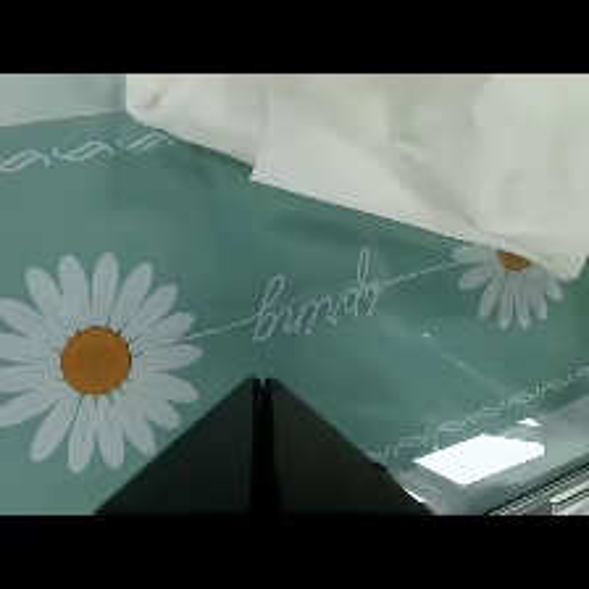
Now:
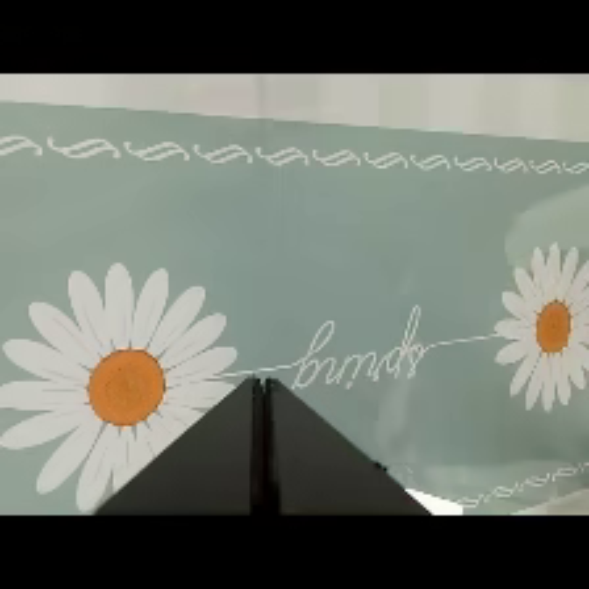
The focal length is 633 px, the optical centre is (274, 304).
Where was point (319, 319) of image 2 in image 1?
[267, 275]
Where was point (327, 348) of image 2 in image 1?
[280, 300]
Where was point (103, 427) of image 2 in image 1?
[81, 398]
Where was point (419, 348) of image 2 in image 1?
[374, 286]
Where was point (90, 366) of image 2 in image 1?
[59, 347]
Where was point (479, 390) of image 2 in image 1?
[446, 317]
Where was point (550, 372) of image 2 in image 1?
[521, 289]
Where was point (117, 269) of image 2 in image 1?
[68, 260]
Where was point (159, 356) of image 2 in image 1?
[120, 329]
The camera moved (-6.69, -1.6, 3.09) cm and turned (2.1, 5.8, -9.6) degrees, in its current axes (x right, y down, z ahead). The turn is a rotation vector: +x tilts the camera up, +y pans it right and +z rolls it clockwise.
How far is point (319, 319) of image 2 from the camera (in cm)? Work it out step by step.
Same point in image 1: (267, 275)
Lens distortion: small
Corrected for the turn = (267, 275) rotated by (-2.1, -5.8, 9.6) degrees = (206, 292)
Disparity in x = 206 - 319 = -113 px
Pixels from centre = 206 - 274 = -68 px
Depth = (focal length · move right - pixels from centre · move ahead) / disparity = (633 · (-6.69) - (-68) · 3.09) / (-113) = (-4234.77 - (-210.12)) / (-113) = -4024.65 / (-113) = 35.6 cm
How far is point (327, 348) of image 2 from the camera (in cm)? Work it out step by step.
Same point in image 1: (280, 300)
Lens distortion: small
Corrected for the turn = (280, 300) rotated by (-2.1, -5.8, 9.6) degrees = (215, 319)
Disparity in x = 215 - 327 = -112 px
Pixels from centre = 215 - 274 = -59 px
Depth = (focal length · move right - pixels from centre · move ahead) / disparity = (633 · (-6.69) - (-59) · 3.09) / (-112) = (-4234.77 - (-182.31)) / (-112) = -4052.46 / (-112) = 36.2 cm
